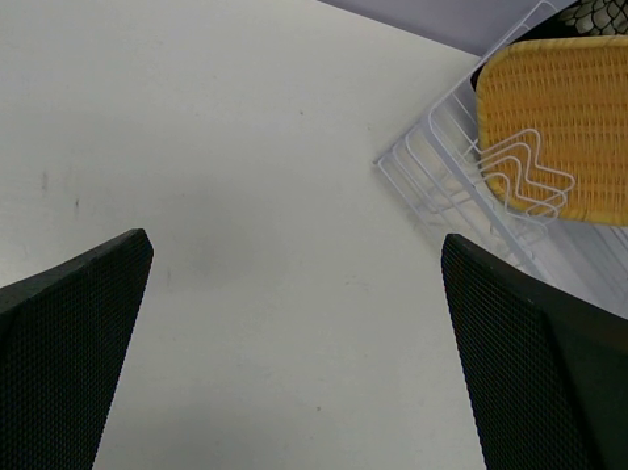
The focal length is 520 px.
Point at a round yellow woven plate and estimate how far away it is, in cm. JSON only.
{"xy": [608, 100], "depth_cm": 50.6}
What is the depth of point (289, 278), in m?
0.443
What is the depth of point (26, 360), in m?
0.089
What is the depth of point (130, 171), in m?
0.405
